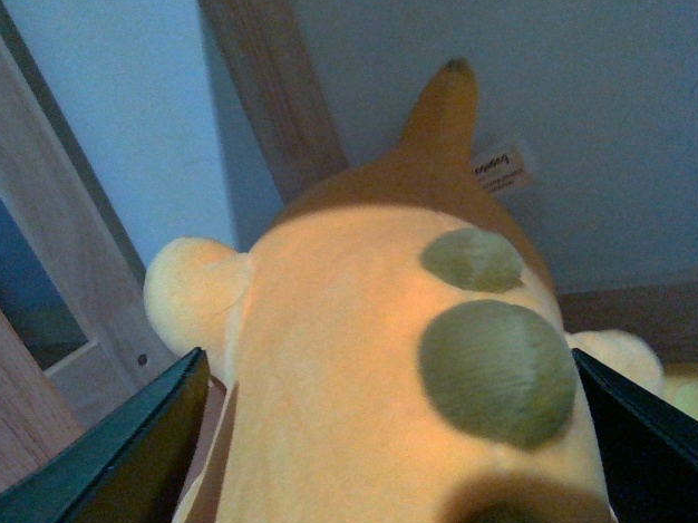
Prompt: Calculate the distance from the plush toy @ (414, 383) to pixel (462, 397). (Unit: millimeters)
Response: 8

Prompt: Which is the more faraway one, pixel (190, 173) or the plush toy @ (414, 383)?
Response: pixel (190, 173)

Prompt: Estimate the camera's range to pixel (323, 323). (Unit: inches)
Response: 3.5

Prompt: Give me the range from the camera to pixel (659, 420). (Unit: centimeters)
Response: 7.3

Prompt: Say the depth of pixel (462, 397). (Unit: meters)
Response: 0.064

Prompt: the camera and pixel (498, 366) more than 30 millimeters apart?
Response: yes

